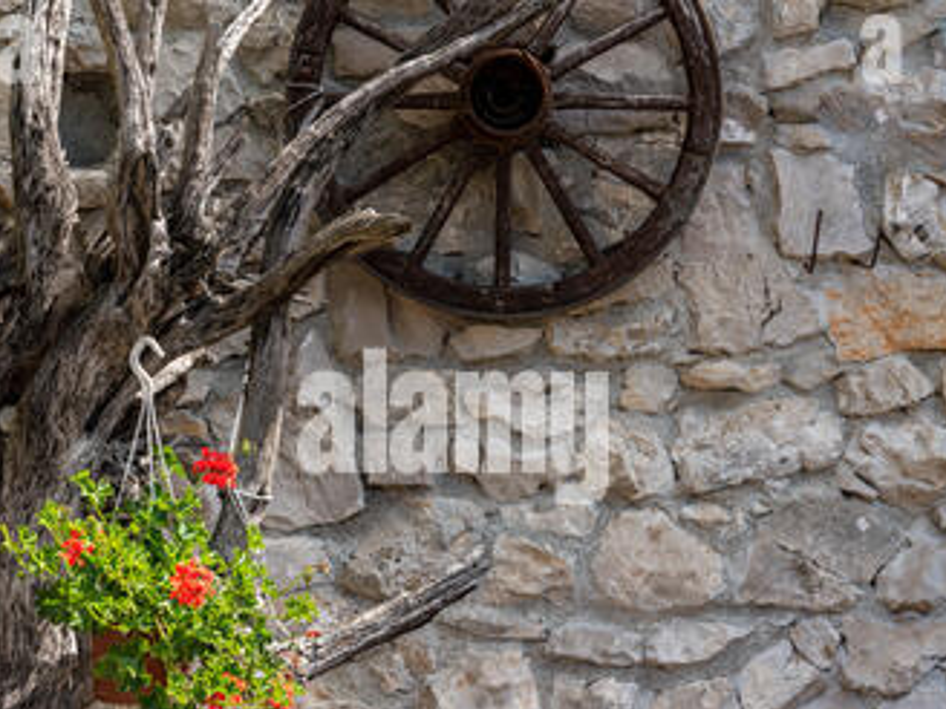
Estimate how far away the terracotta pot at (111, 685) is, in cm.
576.5
